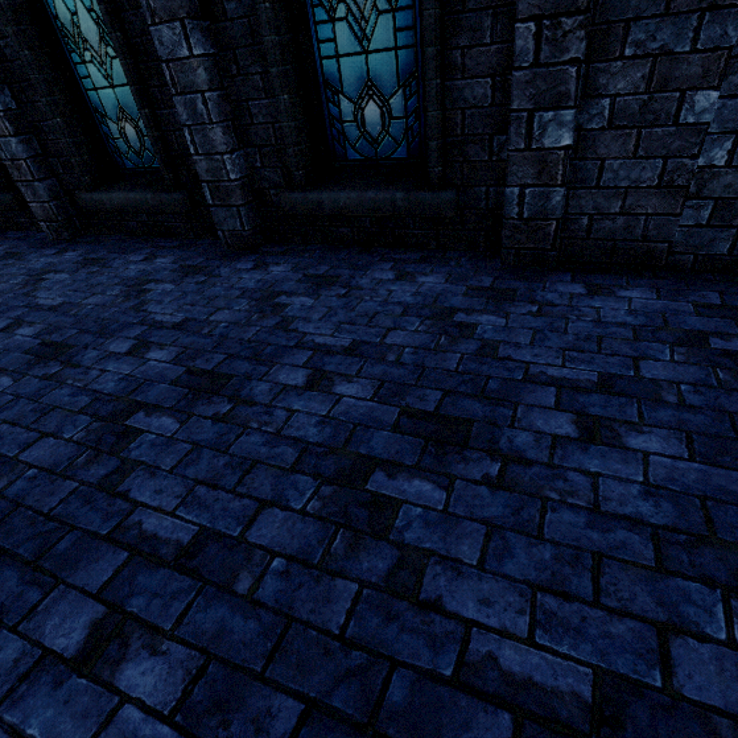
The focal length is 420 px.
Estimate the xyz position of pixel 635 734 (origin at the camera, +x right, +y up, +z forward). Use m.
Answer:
(0.71, -0.97, 1.08)

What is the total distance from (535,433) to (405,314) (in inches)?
54.7

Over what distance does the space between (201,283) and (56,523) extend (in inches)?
101

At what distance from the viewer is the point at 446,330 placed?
2814 millimetres

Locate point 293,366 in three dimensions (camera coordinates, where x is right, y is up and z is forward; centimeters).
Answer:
(-47, 1, 269)

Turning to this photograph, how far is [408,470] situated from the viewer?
1.89 meters

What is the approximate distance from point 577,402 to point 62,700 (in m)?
2.32

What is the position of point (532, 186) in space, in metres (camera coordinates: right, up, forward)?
(1.23, 1.36, 3.12)

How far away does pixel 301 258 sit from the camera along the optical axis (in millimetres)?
4243

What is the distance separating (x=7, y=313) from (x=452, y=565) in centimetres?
450

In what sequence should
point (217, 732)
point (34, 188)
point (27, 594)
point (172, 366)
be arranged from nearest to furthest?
point (217, 732) < point (27, 594) < point (172, 366) < point (34, 188)

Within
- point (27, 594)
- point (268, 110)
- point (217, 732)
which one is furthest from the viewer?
point (268, 110)

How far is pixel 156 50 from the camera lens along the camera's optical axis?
4019mm

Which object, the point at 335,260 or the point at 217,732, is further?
the point at 335,260

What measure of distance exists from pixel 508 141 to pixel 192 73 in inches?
109

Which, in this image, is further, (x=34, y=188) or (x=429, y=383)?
(x=34, y=188)

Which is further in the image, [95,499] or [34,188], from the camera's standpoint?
[34,188]

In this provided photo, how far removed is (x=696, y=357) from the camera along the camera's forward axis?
2275 millimetres

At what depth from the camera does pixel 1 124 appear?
5007mm

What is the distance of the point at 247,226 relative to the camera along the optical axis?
4.44 metres

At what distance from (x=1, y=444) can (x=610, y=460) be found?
10.3 feet

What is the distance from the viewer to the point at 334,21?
11.5 ft

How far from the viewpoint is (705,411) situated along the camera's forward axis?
195 centimetres
